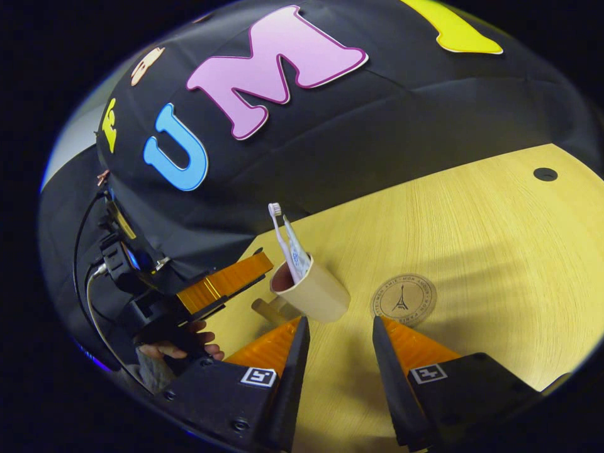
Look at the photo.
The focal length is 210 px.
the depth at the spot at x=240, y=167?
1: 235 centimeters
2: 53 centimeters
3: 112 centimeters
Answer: 2
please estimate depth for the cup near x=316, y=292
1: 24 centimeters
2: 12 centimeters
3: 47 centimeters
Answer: 1
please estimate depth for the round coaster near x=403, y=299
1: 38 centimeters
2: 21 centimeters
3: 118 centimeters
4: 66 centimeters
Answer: 2
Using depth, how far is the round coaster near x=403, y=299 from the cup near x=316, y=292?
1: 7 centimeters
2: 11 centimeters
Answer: 2
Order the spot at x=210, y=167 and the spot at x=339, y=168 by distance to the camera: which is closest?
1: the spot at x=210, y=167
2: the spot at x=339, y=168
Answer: 2
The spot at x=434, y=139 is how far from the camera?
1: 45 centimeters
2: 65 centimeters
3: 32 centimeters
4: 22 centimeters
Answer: 3
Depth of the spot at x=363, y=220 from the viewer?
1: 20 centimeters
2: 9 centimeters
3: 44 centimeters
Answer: 3
